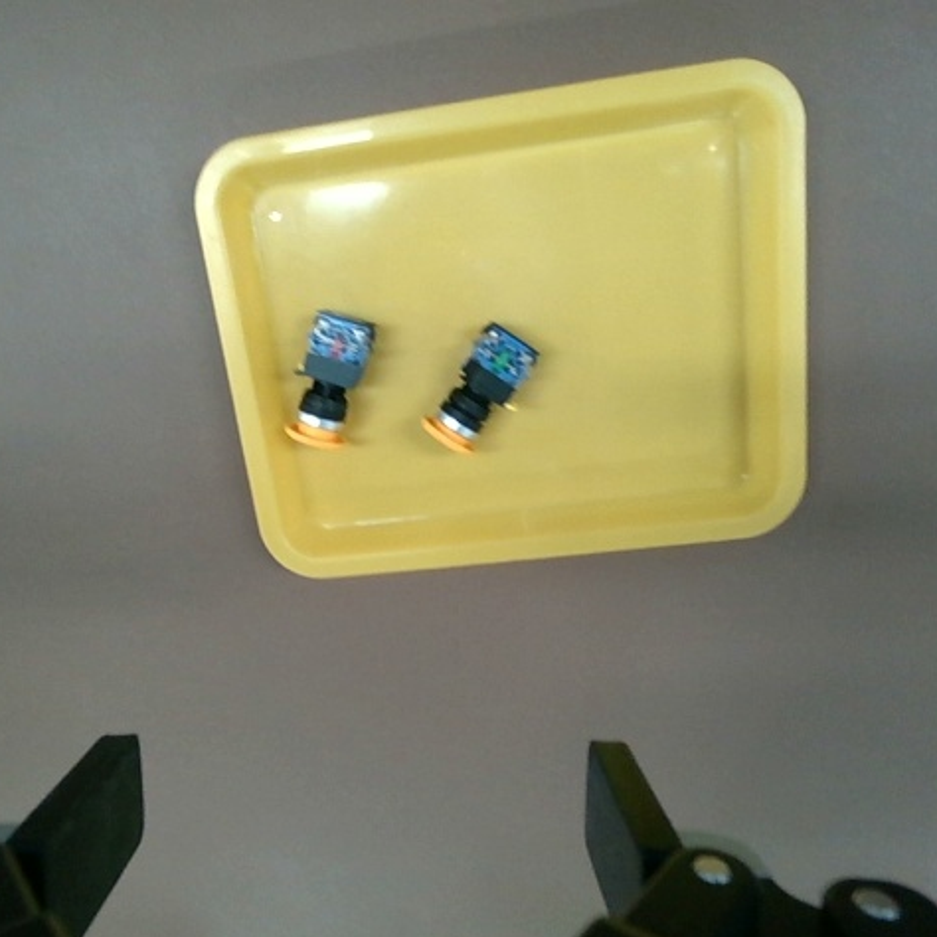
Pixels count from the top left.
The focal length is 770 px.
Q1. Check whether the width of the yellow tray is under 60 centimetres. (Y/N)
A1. Y

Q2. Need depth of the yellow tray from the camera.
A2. I'd say 44.4 centimetres.

